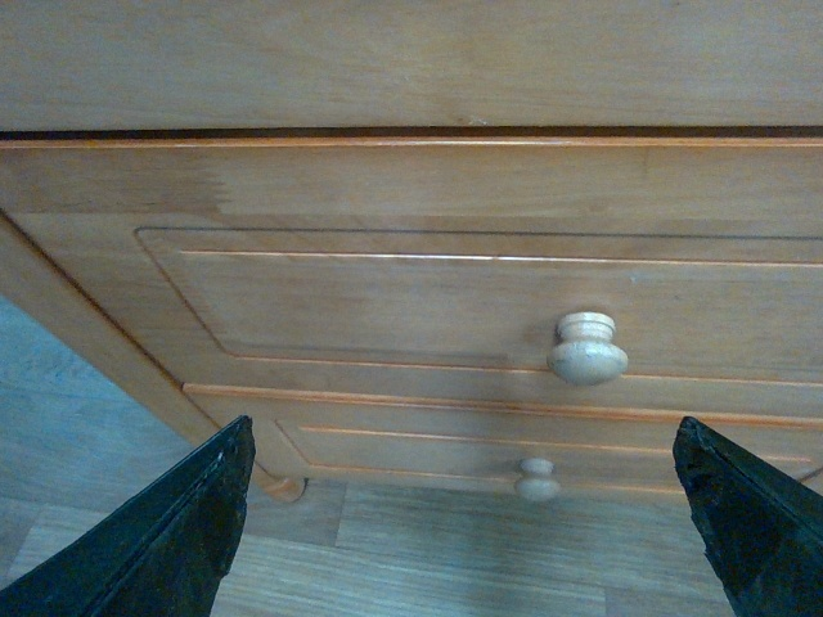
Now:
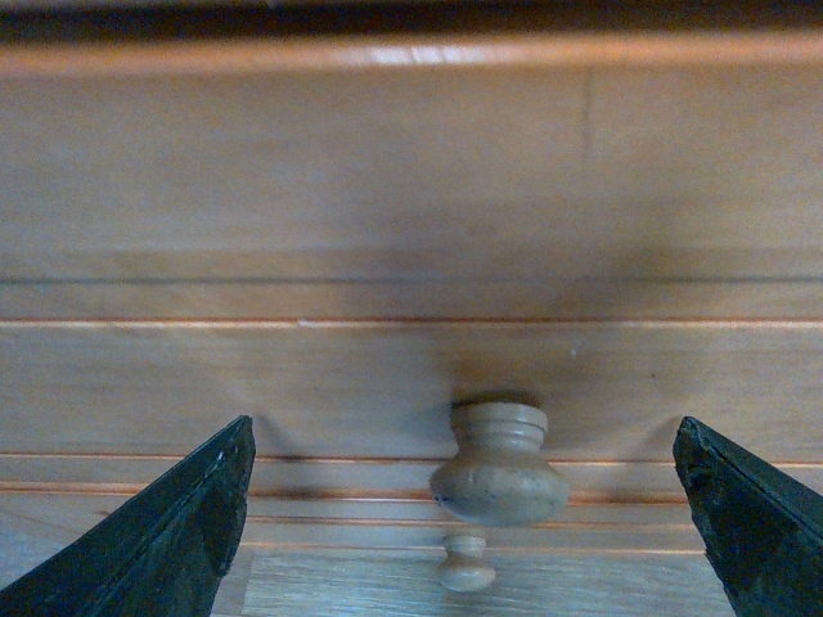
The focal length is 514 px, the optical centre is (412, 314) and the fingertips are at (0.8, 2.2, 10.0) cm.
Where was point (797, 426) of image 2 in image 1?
[768, 341]
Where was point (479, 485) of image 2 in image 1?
[579, 350]
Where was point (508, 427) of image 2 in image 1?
[593, 325]
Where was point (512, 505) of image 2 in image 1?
[598, 362]
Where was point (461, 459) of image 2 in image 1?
[566, 340]
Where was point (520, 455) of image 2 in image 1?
[601, 339]
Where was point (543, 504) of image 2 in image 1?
[614, 363]
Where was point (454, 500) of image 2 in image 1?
[565, 360]
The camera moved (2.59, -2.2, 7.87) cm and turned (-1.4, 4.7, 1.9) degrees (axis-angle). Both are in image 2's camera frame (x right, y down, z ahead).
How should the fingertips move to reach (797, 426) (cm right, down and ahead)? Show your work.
In image 1: (768, 341)
Lens distortion: small
With the camera's turn undone = (768, 341) rotated by (1.4, -4.7, -1.9) degrees = (709, 317)
Parallax in y = 317 - 426 = -109 px
Pixels from centre = 317 - 314 = 3 px
Depth = (focal length · move down - pixels from centre · move ahead) / parallax = (514 · (-2.2) - 3 · 7.87) / (-109) = (-1130.8 - 23.61) / (-109) = -1154.41 / (-109) = 10.6 cm
Right of the camera ≈ 8.1 cm
Down from the camera ≈ 2.3 cm
Offset = (right, down, depth) - fingertips = (8.1, 2.3, 10.6) - (0.8, 2.2, 10.0) = (7.3, 0.1, 0.6) cm
If I closed now, would that point be between the fingertips? no
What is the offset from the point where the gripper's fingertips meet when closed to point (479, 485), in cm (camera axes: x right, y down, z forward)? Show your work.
In image 1: (579, 350)
Lens distortion: small
With the camera's turn undone = (579, 350) rotated by (1.4, -4.7, -1.9) degrees = (534, 332)
Parallax in y = 332 - 485 = -153 px
Pixels from centre = 332 - 314 = 18 px
Depth = (focal length · move down - pixels from centre · move ahead) / parallax = (514 · (-2.2) - 18 · 7.87) / (-153) = (-1130.8 - 141.66) / (-153) = -1272.46 / (-153) = 8.3 cm
Right of the camera = (x - centre x) · depth / focal length = (479 - 412) · 8.3 / 514 = 1.1 cm
Down from the camera = (y - centre y) · depth / focal length = (485 - 314) · 8.3 / 514 = 2.8 cm
Offset = (right, down, depth) - fingertips = (1.1, 2.8, 8.3) - (0.8, 2.2, 10.0) = (0.3, 0.6, -1.7) cm
If I closed now, would that point be between the fingertips? yes
